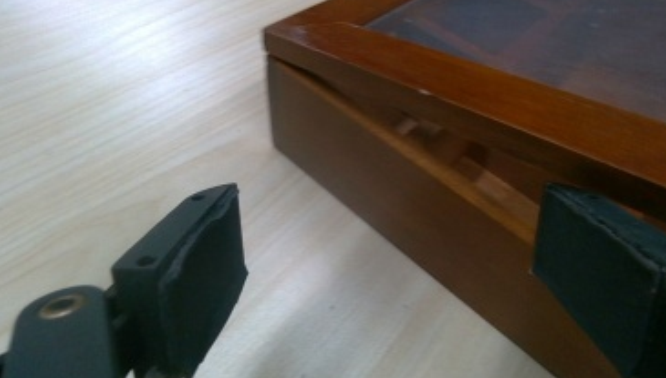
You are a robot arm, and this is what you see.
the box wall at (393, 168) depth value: 0.14 m
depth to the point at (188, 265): 0.07 m
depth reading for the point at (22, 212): 0.16 m
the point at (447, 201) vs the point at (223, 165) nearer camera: the point at (447, 201)
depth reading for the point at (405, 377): 0.14 m
